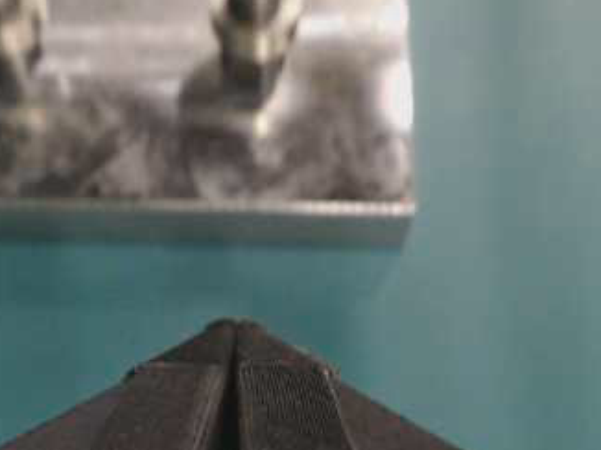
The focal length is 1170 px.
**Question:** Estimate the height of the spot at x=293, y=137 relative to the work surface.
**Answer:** Its height is 2.2 centimeters.

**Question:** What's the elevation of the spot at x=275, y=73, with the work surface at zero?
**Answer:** Its height is 2.6 centimeters.

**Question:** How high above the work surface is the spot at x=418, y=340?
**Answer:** Its height is 0.0 centimeters.

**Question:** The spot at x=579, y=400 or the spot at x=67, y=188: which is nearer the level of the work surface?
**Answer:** It's the spot at x=579, y=400.

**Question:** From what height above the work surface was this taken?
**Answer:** It's 31.0 centimeters up.

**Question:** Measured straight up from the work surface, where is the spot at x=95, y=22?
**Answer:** Its height is 2.3 centimeters.

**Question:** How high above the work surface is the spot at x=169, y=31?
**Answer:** It's 2.2 centimeters up.

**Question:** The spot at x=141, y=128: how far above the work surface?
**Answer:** It's 2.2 centimeters up.

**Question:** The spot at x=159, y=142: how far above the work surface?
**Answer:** It's 2.2 centimeters up.

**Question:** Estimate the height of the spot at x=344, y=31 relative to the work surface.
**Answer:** Its height is 2.2 centimeters.

